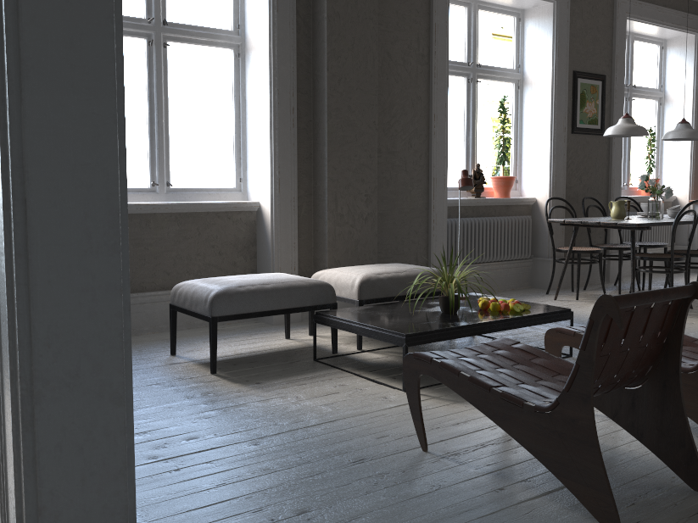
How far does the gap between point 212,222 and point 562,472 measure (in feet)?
12.0

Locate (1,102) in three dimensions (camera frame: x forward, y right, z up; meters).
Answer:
(1.40, -0.64, 0.29)

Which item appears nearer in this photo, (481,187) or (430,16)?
(430,16)

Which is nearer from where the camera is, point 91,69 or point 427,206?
point 91,69

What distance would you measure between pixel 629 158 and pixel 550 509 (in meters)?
6.99

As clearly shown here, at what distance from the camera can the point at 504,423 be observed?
2.57 metres

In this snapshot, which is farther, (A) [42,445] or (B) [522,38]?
(B) [522,38]

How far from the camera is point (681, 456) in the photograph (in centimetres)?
255

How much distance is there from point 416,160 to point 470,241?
3.41 feet

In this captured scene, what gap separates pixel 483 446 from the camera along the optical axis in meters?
2.98

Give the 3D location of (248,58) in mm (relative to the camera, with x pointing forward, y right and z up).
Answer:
(5635, -747, 1518)

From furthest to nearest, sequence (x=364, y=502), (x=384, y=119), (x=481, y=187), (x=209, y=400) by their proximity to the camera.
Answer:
(x=481, y=187)
(x=384, y=119)
(x=209, y=400)
(x=364, y=502)

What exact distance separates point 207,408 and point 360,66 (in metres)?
3.09

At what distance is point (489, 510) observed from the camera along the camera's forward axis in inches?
94.2

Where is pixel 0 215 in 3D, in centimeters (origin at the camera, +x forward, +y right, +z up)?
(146, -67, 9)

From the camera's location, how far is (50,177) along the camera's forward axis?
55.5 inches

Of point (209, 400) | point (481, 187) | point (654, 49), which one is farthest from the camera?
point (654, 49)

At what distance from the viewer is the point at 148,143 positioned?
17.6 ft

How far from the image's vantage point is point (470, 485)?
2595 millimetres

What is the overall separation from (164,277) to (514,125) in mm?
3942

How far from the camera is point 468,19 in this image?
6.99m

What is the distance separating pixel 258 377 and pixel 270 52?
2.50m

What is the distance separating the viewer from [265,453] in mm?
2917
